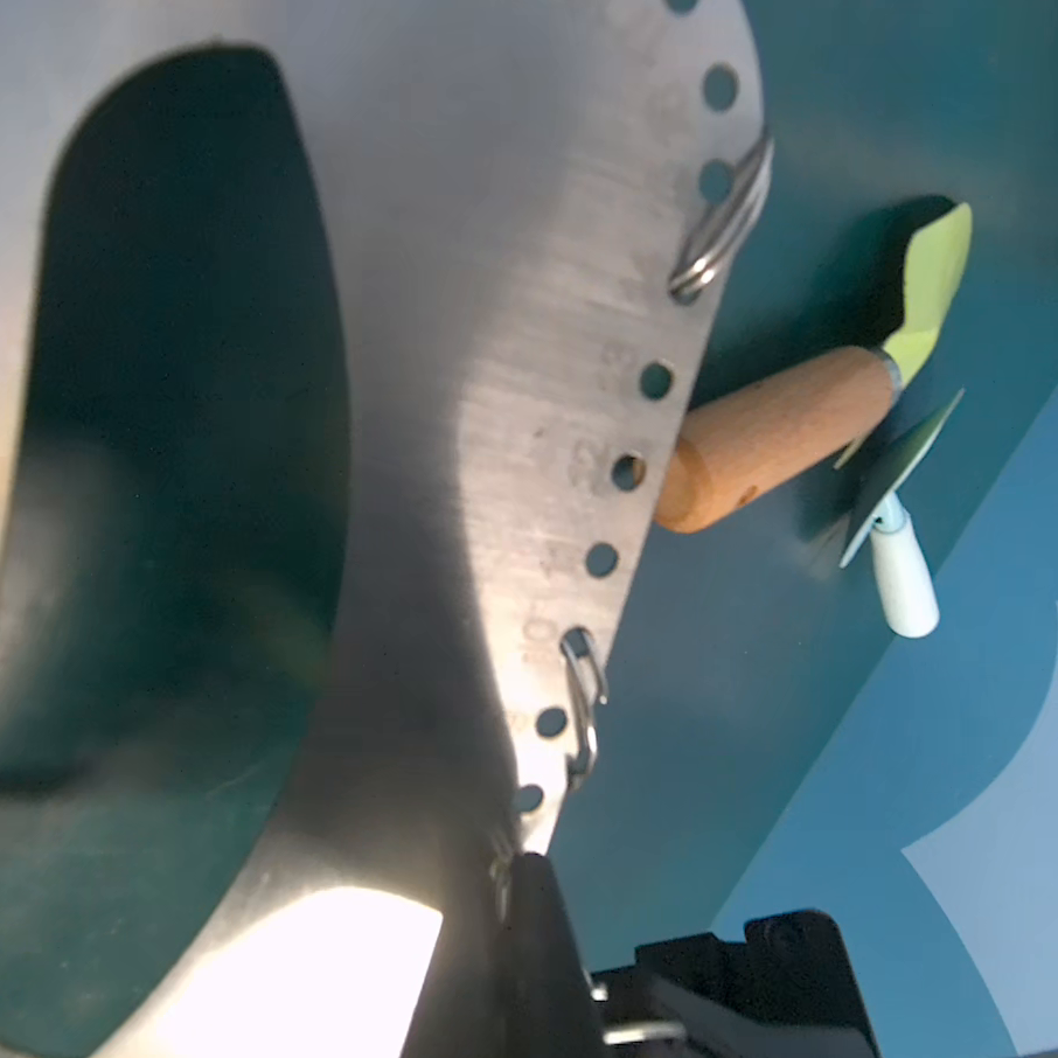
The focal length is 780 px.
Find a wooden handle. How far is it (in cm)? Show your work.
Location: (780, 423)
Endpoints: (741, 388), (790, 477)
Span in pixels = sqrt((790 - 741)**2 + (477 - 388)**2) = 102 px
Physical span ~ 2.2 cm
Depth = focal length * physical span / span in pixels = 780 * 2.2 / 102 = 16.8 cm
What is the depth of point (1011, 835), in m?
0.560
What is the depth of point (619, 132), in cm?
10.1
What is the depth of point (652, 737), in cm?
27.4
